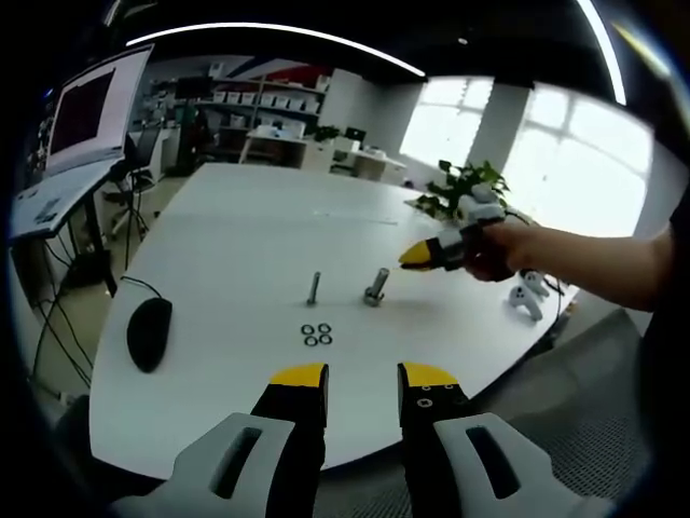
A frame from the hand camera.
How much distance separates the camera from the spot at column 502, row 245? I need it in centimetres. about 28cm
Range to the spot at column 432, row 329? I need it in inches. about 15in
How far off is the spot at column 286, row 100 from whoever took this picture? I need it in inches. about 163in
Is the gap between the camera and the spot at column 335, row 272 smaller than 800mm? yes
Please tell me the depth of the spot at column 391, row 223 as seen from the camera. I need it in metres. about 0.78m
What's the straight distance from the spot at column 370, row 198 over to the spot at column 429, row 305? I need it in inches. about 26in
